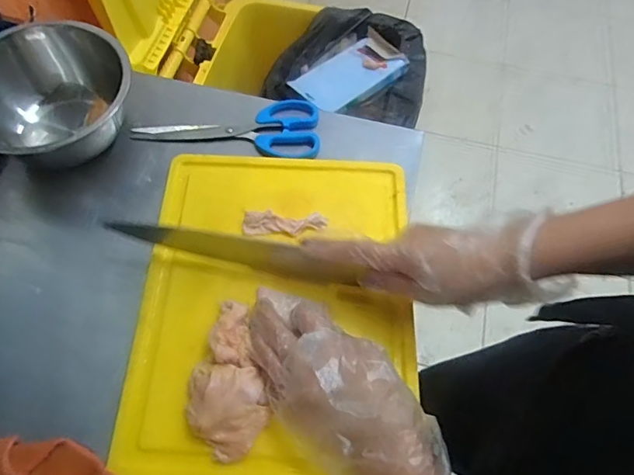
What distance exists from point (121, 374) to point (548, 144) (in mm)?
1533

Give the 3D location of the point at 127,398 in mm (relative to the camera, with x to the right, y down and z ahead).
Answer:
(-158, 134, 392)

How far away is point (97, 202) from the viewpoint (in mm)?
495

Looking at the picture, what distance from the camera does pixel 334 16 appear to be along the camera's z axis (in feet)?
3.257

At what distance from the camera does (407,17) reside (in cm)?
197.7

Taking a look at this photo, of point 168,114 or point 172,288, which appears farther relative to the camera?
point 168,114

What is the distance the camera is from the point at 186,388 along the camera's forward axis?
0.391 m

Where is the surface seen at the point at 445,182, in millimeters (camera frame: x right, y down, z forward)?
(402, -172, 1514)

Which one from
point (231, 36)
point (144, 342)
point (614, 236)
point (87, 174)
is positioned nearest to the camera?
point (614, 236)

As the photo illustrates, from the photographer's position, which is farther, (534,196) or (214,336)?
(534,196)

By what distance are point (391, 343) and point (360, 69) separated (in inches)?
25.05

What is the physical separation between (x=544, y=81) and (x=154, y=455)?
66.36 inches

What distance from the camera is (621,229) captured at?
0.326 metres

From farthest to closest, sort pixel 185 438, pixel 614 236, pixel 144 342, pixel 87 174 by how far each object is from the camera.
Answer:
pixel 87 174
pixel 144 342
pixel 185 438
pixel 614 236

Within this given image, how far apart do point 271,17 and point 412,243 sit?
81.5 centimetres

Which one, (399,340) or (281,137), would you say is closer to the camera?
(399,340)

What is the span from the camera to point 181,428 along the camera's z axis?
1.243ft

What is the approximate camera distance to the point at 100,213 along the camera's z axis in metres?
0.491

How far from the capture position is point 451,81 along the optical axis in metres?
1.606

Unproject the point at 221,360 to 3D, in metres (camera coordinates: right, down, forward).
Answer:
(-0.078, 0.099, 0.382)

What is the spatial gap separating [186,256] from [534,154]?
4.658 ft

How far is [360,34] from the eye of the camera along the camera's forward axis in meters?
1.010

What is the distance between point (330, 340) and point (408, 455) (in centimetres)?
9.4
